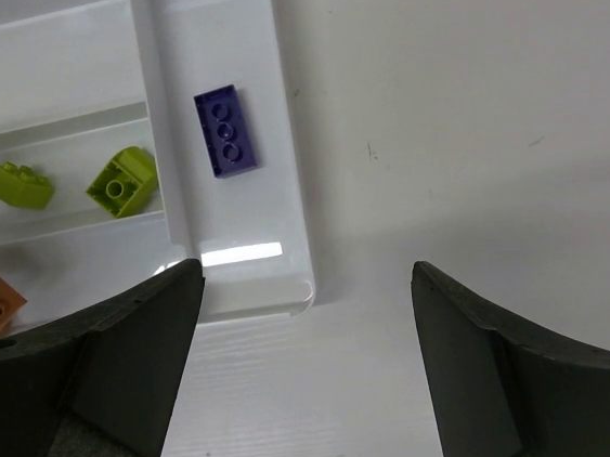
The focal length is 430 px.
* **which nearer the spot at pixel [156, 196] vs the spot at pixel [22, 370]:** The spot at pixel [22, 370].
* **the spot at pixel [516, 447] depth estimate:** 7.0 centimeters.
* **the spot at pixel [410, 39] camera range:** 31.4 centimeters.
* **dist the spot at pixel [410, 39] to the spot at pixel [156, 196]:** 22.7 centimeters.
* **sensor-to-spot at pixel [379, 391] distance:** 31.3 centimeters.
